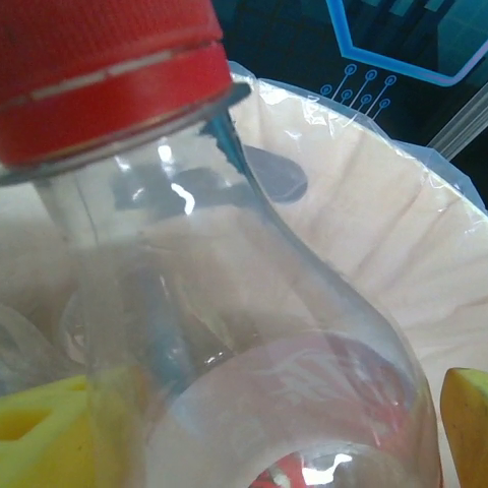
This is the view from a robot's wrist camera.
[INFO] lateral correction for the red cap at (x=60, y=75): left
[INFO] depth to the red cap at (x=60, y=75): 6.1 centimetres
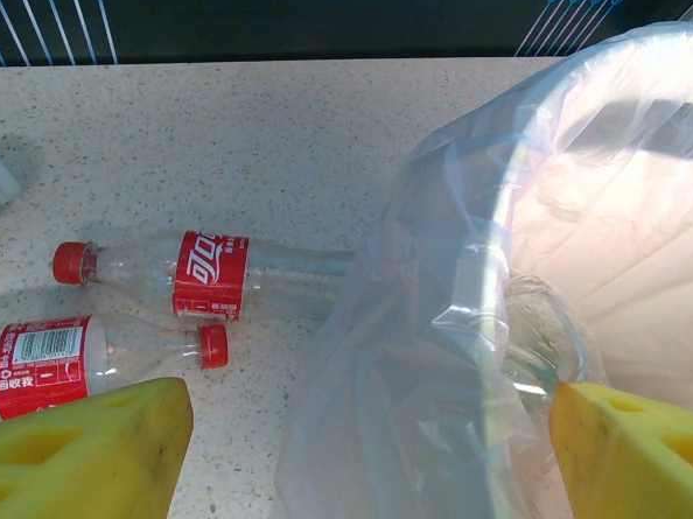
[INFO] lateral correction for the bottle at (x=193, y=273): left
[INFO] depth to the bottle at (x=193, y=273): 30.7 centimetres
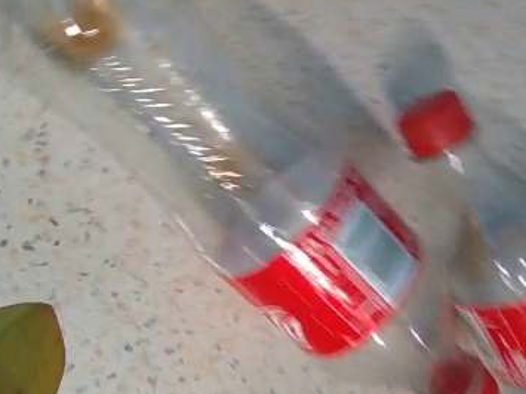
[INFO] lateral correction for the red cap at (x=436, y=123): right
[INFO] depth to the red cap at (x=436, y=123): 23.1 centimetres
